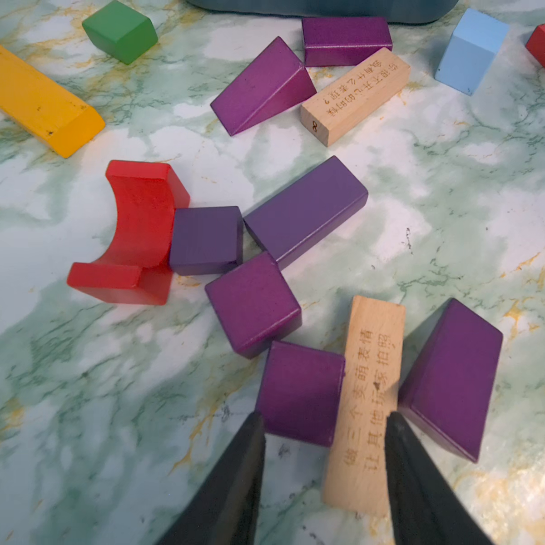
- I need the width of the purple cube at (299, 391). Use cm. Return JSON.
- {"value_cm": 2.9}
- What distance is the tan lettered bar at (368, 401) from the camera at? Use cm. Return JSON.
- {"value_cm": 12.5}
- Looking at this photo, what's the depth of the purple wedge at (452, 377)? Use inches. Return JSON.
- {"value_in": 5.0}
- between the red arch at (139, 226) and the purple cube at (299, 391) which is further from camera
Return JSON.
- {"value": "red arch"}
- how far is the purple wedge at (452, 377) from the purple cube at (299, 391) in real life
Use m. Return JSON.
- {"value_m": 0.064}
